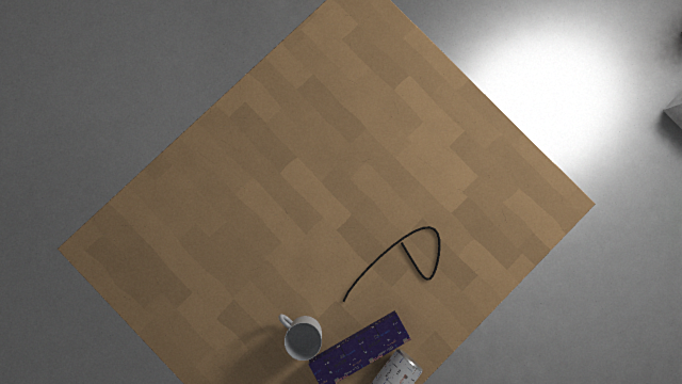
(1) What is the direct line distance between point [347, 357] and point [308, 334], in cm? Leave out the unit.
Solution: 10.9
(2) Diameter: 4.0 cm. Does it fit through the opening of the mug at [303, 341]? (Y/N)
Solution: Y
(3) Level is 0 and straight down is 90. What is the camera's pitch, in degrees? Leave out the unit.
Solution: 85
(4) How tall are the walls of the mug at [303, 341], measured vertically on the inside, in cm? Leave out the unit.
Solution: 7.6
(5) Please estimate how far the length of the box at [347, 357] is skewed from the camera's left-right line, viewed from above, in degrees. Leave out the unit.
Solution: 29
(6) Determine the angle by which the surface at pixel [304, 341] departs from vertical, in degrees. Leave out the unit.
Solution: 90
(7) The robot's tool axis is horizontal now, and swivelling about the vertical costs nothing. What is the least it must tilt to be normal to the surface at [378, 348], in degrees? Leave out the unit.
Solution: 90
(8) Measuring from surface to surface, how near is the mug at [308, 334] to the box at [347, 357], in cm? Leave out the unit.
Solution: 1.8
